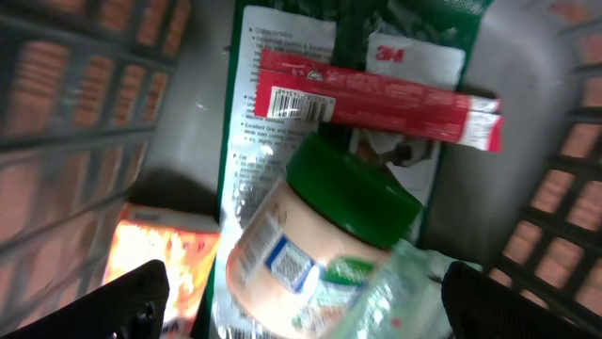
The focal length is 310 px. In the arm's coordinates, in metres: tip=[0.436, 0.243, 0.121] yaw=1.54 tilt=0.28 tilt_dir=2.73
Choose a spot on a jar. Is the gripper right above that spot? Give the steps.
Jar: pixel (335, 215)
Spot straight below the gripper: (293, 237)
Gap right in the picture ≈ 0.017 m
Gap up in the picture ≈ 0.011 m
Picture right, in the arm's axes = (cos(yaw), sin(yaw)) = (cos(1.54), sin(1.54)) = (0.031, 1.000)
Picture up, in the arm's axes = (-sin(yaw), cos(yaw)) = (-1.000, 0.031)
Move = gap right · picture right + gap up · picture up = 0.017 · (0.031, 1.000) + 0.011 · (-1.000, 0.031) = (-0.010, 0.017) m
Goal = tip + move = (0.436, 0.243) + (-0.010, 0.017) = (0.426, 0.260) m
Distance to move = √((-0.010)² + 0.017²) = 0.01972 m
Lined up (within 0.02 m)? 0.01972 < 0.02, so yes
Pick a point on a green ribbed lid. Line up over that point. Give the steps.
Green ribbed lid: pixel (352, 193)
Spot straight below the gripper: (293, 237)
Gap right in the picture ≈ 0.023 m
Gap up in the picture ≈ 0.019 m
Picture right, in the arm's axes = (cos(yaw), sin(yaw)) = (cos(1.54), sin(1.54)) = (0.031, 1.000)
Picture up, in the arm's axes = (-sin(yaw), cos(yaw)) = (-1.000, 0.031)
Move = gap right · picture right + gap up · picture up = 0.023 · (0.031, 1.000) + 0.019 · (-1.000, 0.031) = (-0.018, 0.024) m
Goal = tip + move = (0.436, 0.243) + (-0.018, 0.024) = (0.418, 0.267) m
Distance to move = √((-0.018)² + 0.024²) = 0.030 m
Already lined up (within 0.02 m)? 0.030 ≥ 0.02, so no
